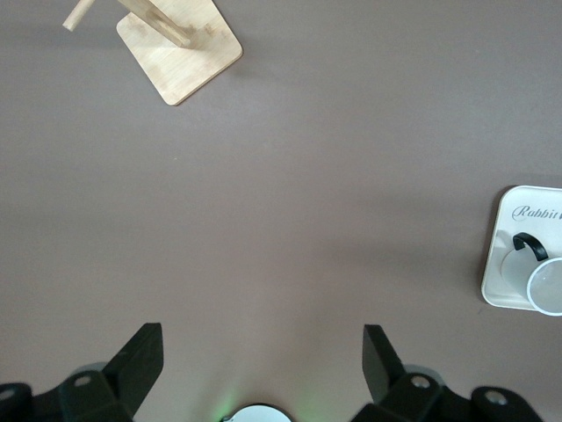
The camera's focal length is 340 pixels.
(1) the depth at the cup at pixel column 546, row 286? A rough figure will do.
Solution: roughly 57 centimeters
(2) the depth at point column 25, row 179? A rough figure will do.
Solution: roughly 64 centimeters
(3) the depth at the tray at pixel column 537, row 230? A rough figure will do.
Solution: roughly 59 centimeters
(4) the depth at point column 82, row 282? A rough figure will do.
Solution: roughly 67 centimeters
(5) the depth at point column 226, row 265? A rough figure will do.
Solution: roughly 64 centimeters
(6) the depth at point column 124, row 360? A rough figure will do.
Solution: roughly 12 centimeters
